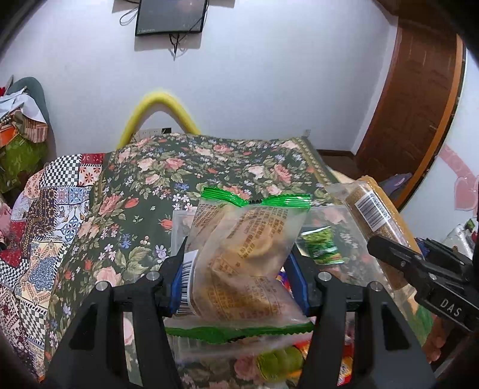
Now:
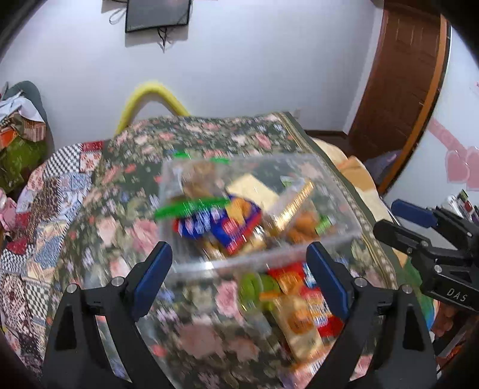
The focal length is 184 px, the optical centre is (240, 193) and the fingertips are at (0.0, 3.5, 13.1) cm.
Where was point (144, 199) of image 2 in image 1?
[148, 249]
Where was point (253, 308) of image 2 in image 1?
[275, 379]
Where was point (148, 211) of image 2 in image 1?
[154, 266]
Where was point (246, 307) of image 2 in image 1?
[267, 377]
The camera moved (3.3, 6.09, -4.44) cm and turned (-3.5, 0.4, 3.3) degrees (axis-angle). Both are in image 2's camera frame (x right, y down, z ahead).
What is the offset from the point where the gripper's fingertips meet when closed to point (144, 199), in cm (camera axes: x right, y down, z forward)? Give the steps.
In image 1: (148, 249)
Lens distortion: too large to triangulate
Estimated depth ≈ 27.4 cm
Right of the camera ≈ -15.8 cm
Down from the camera ≈ 1.0 cm
From the fingertips = (right, down, depth) − fingertips = (-15.8, 1.0, 27.4) − (0.0, 3.5, 13.1) = (-15.8, -2.5, 14.3) cm
Would the fingertips close on that exact spot? no
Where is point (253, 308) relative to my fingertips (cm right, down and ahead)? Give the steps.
In image 1: (275, 379)
Lens distortion: too large to triangulate
Estimated depth ≈ 16.8 cm
Right of the camera ≈ 1.4 cm
Down from the camera ≈ 12.3 cm
From the fingertips = (right, down, depth) − fingertips = (1.4, 12.3, 16.8) − (0.0, 3.5, 13.1) = (1.4, 8.8, 3.7) cm
Would the fingertips close on that exact spot? no
